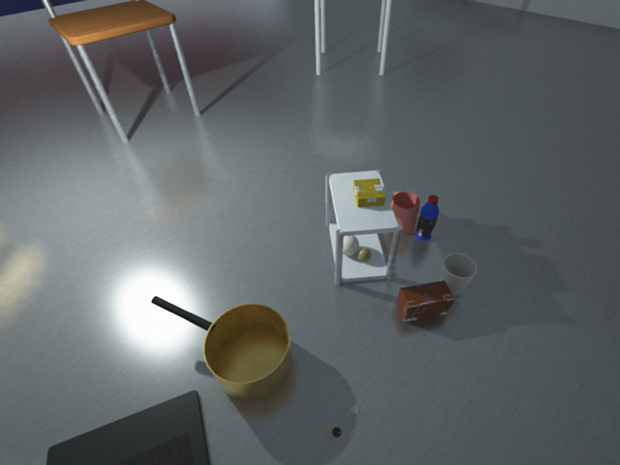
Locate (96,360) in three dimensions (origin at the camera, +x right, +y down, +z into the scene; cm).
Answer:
(-55.6, 33.4, 91.2)

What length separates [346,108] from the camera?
1.82 m

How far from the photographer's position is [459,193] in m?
1.32

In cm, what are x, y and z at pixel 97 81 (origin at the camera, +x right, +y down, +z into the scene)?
(-88.4, -62.6, 145.5)

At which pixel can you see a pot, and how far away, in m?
[243,348], 0.916 m

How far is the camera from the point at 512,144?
1.53 meters

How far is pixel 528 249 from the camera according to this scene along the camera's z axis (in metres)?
1.12

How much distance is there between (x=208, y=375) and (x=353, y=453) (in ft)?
1.27

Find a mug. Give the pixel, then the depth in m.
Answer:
[404, 214], 1.116 m

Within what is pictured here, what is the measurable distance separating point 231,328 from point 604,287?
1.06 meters

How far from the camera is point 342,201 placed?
0.98 metres

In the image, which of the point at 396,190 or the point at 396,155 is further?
the point at 396,155

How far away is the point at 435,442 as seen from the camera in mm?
754

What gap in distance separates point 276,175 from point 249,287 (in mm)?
556

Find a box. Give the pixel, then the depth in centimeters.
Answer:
(425,301), 91.1 centimeters

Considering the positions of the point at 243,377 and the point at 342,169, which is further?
the point at 342,169

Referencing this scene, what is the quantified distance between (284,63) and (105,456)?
7.302ft

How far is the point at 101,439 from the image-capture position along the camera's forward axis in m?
0.77

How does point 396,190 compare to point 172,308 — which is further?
point 396,190

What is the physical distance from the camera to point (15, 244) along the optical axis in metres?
1.22
